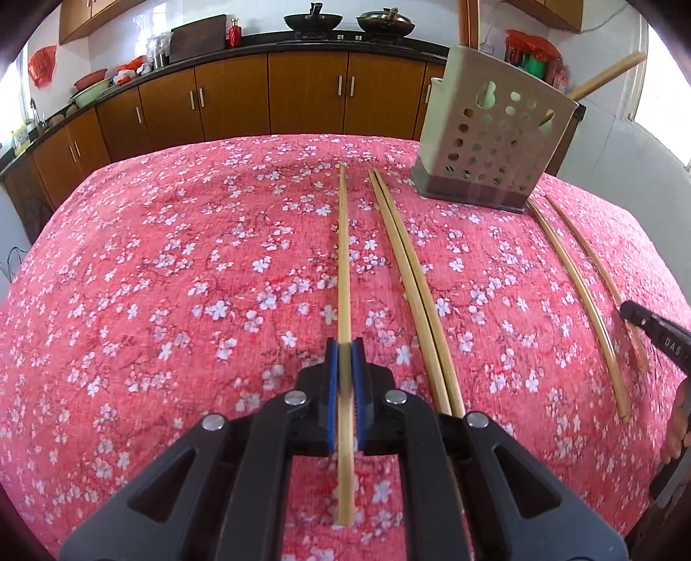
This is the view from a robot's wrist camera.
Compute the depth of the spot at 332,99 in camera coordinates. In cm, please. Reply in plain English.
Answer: Looking through the camera, the spot at 332,99 is about 107.0 centimeters away.
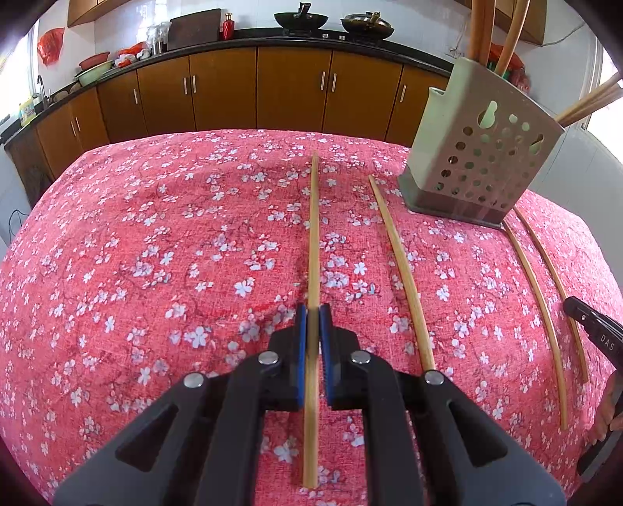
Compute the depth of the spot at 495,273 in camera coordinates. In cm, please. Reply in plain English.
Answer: Looking through the camera, the spot at 495,273 is about 16.2 centimeters away.
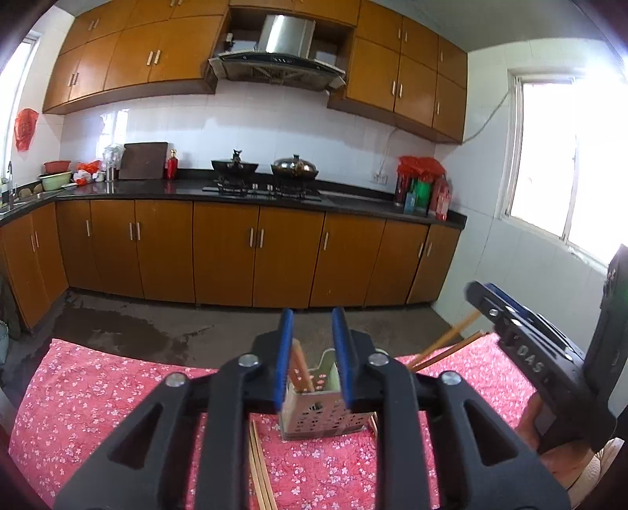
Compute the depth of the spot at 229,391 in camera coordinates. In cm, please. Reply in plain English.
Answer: Looking through the camera, the spot at 229,391 is about 6.3 centimeters away.
